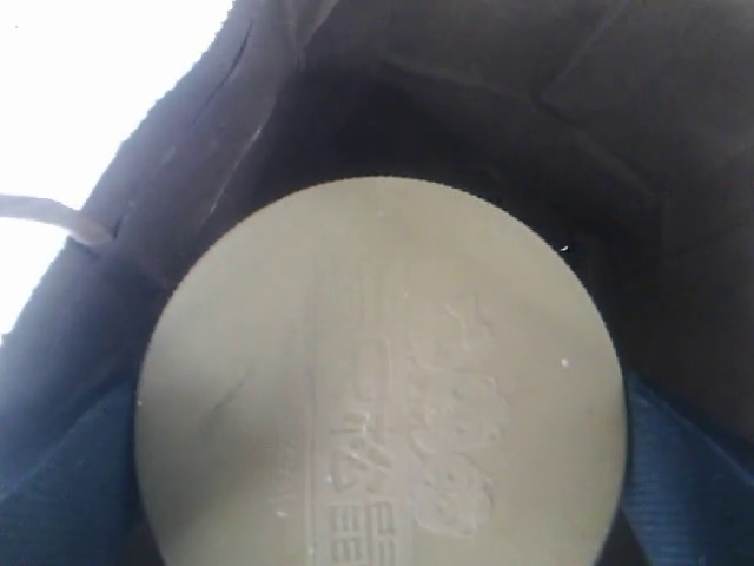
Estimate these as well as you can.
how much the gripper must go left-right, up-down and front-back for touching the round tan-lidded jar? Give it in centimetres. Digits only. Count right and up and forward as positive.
[-0.1, 1.2, -0.6]
